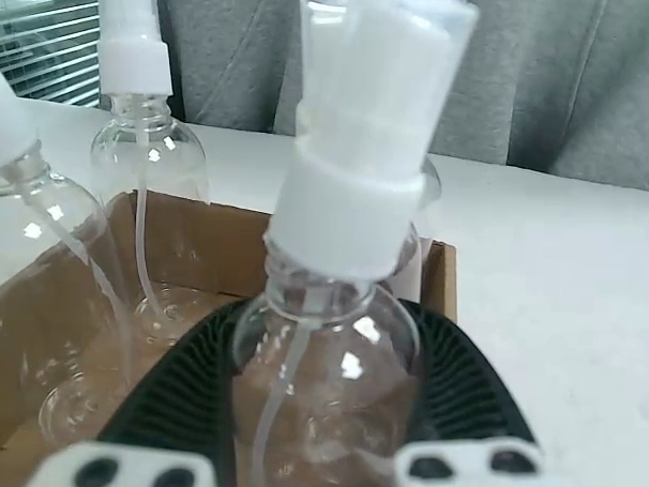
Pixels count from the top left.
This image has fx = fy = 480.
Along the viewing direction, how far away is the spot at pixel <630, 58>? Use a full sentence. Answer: From the lens, the spot at pixel <630, 58> is about 0.349m away.
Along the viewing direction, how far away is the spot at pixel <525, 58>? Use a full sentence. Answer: From the lens, the spot at pixel <525, 58> is about 0.366m away.
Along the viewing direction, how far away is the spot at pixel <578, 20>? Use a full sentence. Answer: From the lens, the spot at pixel <578, 20> is about 0.345m away.
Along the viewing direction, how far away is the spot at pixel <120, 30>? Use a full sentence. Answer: From the lens, the spot at pixel <120, 30> is about 0.174m away.
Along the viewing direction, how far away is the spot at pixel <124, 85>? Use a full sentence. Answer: From the lens, the spot at pixel <124, 85> is about 0.182m away.
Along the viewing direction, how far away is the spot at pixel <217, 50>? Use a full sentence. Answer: From the lens, the spot at pixel <217, 50> is about 0.426m away.
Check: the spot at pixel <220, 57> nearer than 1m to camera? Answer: Yep.
